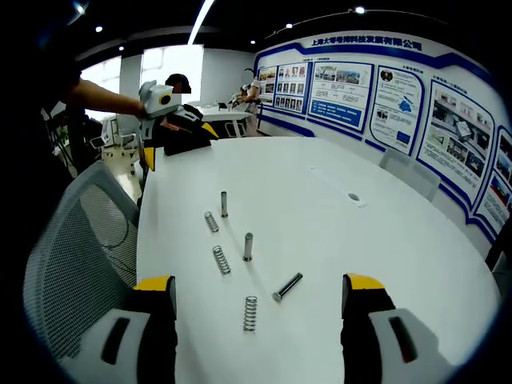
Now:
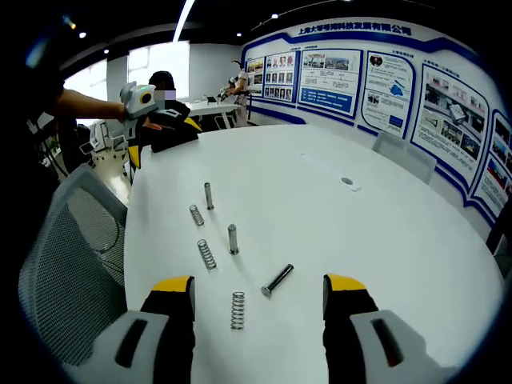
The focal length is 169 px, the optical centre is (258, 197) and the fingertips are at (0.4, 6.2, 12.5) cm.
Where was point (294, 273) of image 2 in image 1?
[303, 282]
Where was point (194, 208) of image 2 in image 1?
[209, 215]
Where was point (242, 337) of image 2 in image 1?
[253, 339]
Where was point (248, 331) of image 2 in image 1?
[258, 334]
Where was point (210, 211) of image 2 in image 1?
[224, 219]
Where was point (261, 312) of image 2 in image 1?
[271, 316]
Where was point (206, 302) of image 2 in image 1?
[219, 305]
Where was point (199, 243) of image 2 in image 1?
[214, 249]
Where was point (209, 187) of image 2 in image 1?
[225, 196]
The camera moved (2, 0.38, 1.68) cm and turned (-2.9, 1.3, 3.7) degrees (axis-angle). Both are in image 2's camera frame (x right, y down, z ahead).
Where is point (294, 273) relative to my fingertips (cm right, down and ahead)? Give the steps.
Match in image 1: (303, 282)
Lens distortion: too large to triangulate
Depth by eye ≈ 22.9 cm
Right of the camera ≈ 5.3 cm
Down from the camera ≈ 11.3 cm
From the fingertips = (right, down, depth) − fingertips = (5.3, 11.3, 22.9) − (0.4, 6.2, 12.5) = (4.9, 5.1, 10.4) cm
If I closed now, would that point be between the fingertips? no
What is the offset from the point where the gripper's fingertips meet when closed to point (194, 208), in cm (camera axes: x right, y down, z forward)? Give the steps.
Match in image 1: (209, 215)
Lens distortion: too large to triangulate
Depth by eye ≈ 32.4 cm
Right of the camera ≈ -13.0 cm
Down from the camera ≈ 2.1 cm
From the fingertips = (right, down, depth) − fingertips = (-13.0, 2.1, 32.4) − (0.4, 6.2, 12.5) = (-13.4, -4.1, 19.9) cm
If I closed now, would that point be between the fingertips? no
